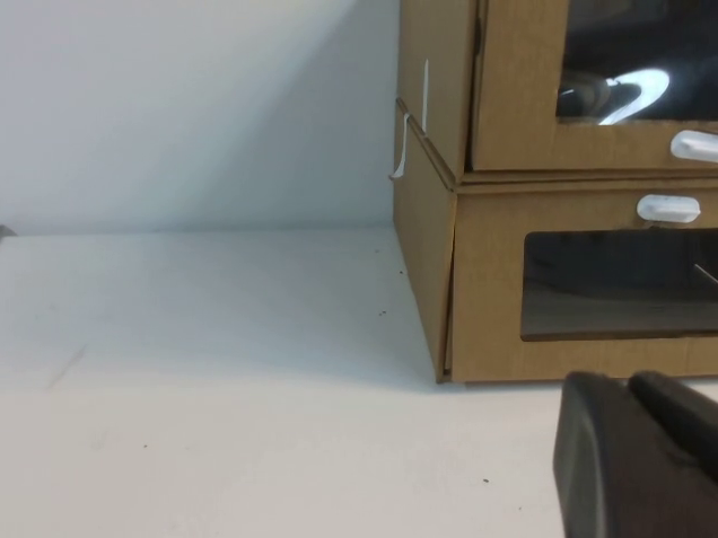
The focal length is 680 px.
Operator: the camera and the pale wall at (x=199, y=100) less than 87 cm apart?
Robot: yes
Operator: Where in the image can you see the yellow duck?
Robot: I can't see the yellow duck here.
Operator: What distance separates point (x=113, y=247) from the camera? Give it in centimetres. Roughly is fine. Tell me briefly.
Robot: The depth is 70 cm.
